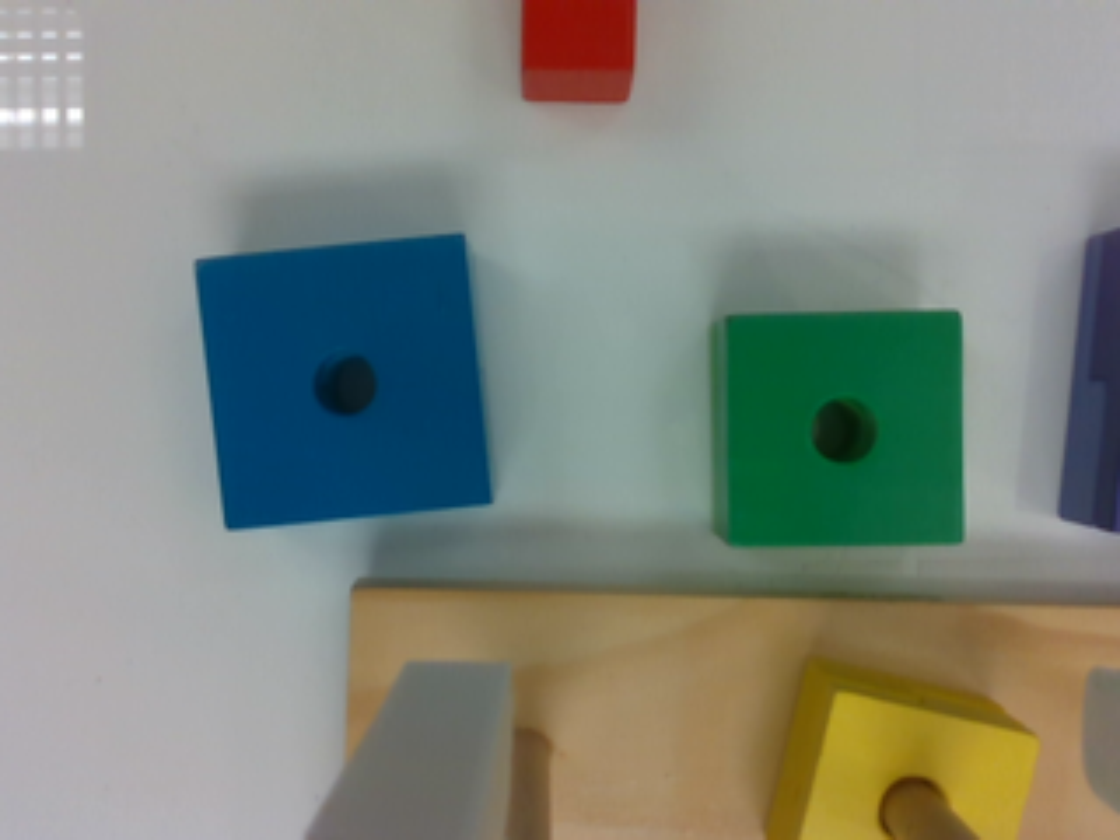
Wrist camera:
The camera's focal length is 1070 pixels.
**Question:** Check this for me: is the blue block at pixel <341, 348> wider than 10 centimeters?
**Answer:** No

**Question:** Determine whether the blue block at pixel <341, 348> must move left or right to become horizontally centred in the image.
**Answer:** right

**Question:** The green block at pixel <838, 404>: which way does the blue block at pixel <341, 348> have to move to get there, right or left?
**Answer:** right

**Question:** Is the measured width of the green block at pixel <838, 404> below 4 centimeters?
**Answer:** No

